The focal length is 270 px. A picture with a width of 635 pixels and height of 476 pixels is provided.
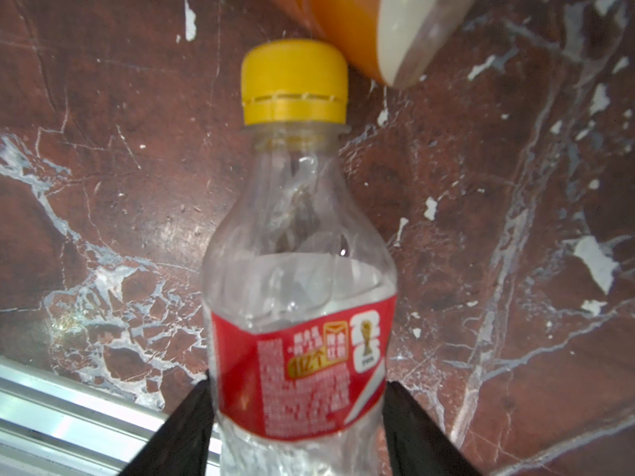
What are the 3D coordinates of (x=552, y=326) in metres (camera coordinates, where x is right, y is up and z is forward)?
(0.107, -0.038, 0.131)

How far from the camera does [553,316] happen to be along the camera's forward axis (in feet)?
0.427

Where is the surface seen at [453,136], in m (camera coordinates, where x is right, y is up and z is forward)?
(0.053, 0.037, 0.110)

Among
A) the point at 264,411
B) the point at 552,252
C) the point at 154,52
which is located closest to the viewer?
the point at 264,411

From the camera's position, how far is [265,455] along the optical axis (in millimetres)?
73

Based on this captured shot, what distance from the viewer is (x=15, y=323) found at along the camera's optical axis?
0.427 feet

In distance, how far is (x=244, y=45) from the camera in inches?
3.98

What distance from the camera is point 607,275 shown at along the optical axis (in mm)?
125

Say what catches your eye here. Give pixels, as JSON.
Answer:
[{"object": "red-labelled bottle", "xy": [299, 288]}]

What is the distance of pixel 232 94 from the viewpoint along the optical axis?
0.345 ft

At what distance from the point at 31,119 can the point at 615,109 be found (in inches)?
9.18

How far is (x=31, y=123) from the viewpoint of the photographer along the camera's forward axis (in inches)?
4.19

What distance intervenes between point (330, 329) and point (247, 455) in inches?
1.71

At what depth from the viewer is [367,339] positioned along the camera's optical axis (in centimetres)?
7.5

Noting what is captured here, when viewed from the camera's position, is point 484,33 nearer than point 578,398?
Yes

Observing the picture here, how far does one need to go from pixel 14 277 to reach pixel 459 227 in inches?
8.48

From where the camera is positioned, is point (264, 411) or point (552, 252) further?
point (552, 252)

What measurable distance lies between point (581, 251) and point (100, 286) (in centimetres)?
22.0
